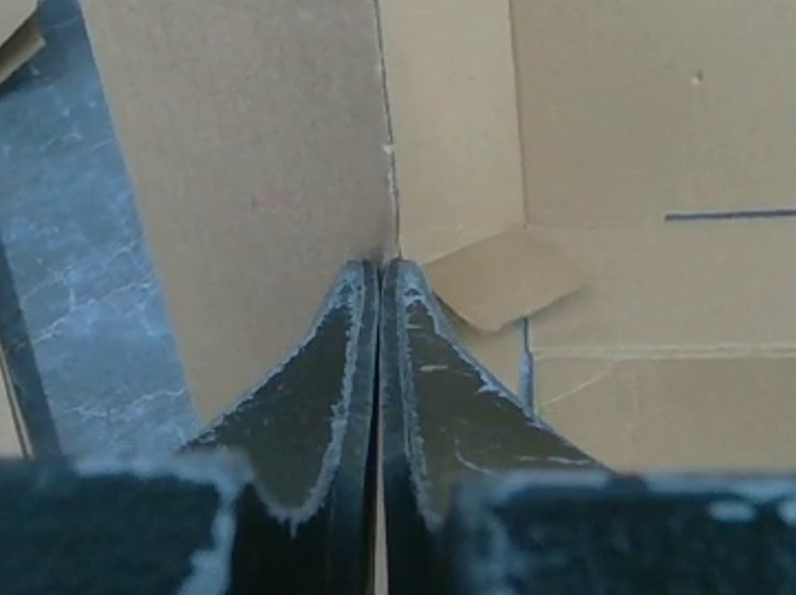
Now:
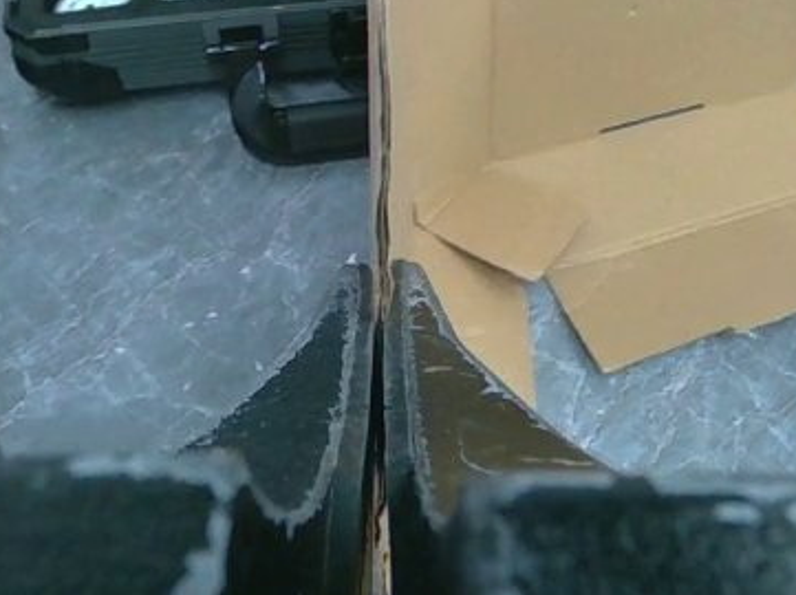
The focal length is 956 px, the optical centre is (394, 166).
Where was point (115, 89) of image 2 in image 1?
hidden
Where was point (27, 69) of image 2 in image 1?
out of view
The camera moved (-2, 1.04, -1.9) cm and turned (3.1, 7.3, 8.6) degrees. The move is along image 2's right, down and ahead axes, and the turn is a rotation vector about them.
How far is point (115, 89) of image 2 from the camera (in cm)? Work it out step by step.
Match in image 1: hidden, so can't triangulate
Estimated depth ≈ 46.4 cm
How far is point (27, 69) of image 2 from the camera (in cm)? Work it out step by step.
Match in image 1: out of view, so can't triangulate
Estimated depth ≈ 44.6 cm
